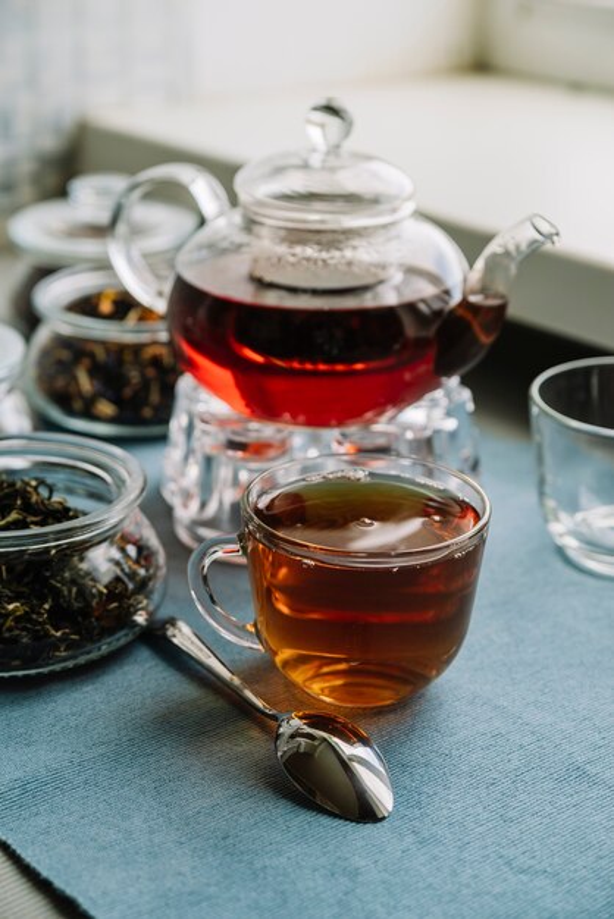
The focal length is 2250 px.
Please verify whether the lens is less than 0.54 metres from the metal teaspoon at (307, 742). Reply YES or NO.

NO

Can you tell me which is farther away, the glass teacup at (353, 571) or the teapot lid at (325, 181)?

The teapot lid

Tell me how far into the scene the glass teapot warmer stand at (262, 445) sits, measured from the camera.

0.981 metres

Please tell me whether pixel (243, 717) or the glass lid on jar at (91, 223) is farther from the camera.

The glass lid on jar at (91, 223)

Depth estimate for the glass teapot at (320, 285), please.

0.932 metres

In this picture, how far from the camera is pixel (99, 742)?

0.826 metres

